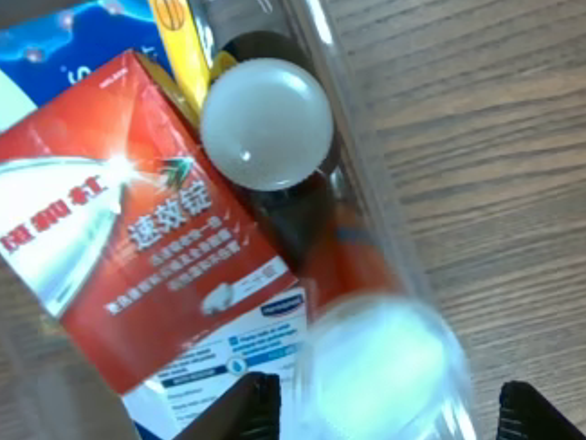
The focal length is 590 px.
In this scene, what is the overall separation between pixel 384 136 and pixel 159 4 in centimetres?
10.1

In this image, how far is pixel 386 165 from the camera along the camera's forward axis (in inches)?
9.85

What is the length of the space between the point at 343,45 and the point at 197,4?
0.061 metres

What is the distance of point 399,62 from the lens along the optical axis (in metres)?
0.240

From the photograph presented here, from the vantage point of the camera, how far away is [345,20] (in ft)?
0.780

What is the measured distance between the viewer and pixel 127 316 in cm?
20.0

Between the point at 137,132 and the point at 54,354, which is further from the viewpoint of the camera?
the point at 54,354

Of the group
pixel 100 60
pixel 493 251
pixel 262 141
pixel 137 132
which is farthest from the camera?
pixel 493 251

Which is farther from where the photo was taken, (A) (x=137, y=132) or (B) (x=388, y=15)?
(B) (x=388, y=15)

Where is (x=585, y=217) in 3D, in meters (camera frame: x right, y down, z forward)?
(0.133, -0.001, 0.251)

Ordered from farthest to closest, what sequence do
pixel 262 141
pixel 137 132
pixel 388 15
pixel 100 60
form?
1. pixel 388 15
2. pixel 100 60
3. pixel 137 132
4. pixel 262 141

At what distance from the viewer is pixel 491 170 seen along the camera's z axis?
0.248 metres

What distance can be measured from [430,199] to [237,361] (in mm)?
105

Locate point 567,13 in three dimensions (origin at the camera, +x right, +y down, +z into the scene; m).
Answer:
(0.116, -0.088, 0.231)

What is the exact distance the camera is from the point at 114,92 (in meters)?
0.183

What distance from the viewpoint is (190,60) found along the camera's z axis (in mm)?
208

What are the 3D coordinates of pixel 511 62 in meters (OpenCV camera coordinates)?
(0.093, -0.068, 0.237)

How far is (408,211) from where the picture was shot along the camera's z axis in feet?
0.835

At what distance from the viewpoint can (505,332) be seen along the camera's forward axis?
265 mm

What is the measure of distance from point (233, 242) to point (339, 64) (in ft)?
0.311

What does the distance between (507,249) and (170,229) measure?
150 millimetres

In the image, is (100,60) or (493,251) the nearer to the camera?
(100,60)

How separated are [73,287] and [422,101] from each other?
150mm
